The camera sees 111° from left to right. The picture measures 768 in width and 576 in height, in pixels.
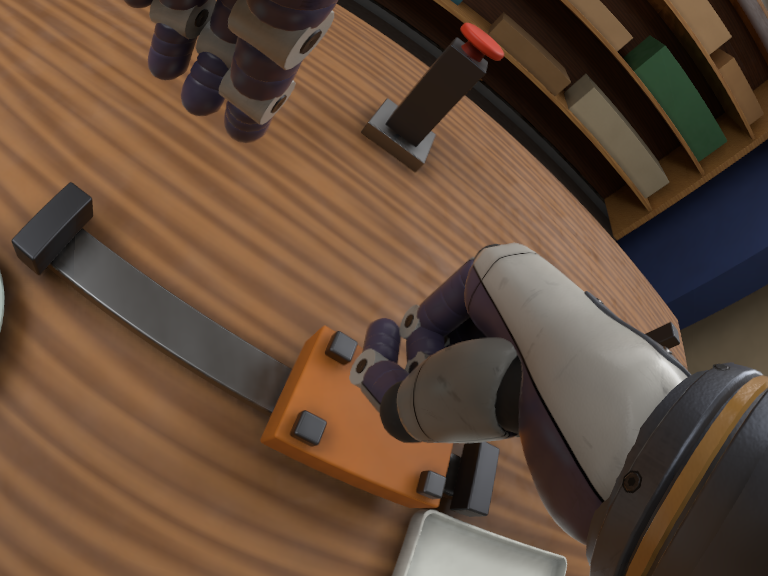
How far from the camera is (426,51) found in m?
2.931

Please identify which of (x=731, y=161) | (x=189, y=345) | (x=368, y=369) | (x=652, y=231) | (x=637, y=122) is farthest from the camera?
(x=652, y=231)

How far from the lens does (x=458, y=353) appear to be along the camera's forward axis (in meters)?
0.105

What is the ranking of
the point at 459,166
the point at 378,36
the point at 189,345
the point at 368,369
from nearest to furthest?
1. the point at 368,369
2. the point at 189,345
3. the point at 459,166
4. the point at 378,36

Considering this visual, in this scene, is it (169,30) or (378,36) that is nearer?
(169,30)

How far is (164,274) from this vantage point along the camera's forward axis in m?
0.249

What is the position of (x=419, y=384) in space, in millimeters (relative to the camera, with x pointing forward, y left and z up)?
(111, -10, -28)

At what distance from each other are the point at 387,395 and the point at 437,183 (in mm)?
400

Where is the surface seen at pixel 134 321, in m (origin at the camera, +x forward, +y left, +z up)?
(0.213, 0.156, -0.021)

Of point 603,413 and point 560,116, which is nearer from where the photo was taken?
point 603,413

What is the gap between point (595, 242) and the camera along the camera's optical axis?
73.7 centimetres

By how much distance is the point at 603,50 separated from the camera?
242.2 centimetres

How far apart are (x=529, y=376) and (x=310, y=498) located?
210 millimetres

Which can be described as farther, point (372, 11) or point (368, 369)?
point (372, 11)

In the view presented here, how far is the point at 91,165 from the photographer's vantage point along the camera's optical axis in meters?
0.244

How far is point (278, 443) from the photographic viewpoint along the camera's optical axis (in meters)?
0.208

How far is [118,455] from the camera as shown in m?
0.182

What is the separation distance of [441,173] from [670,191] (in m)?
3.205

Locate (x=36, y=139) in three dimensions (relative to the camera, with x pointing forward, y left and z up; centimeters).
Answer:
(22.0, 28.7, 12.2)

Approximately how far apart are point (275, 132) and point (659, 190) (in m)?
3.505

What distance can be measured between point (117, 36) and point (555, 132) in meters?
3.520

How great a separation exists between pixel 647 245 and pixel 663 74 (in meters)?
1.550

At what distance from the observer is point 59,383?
7.00 inches
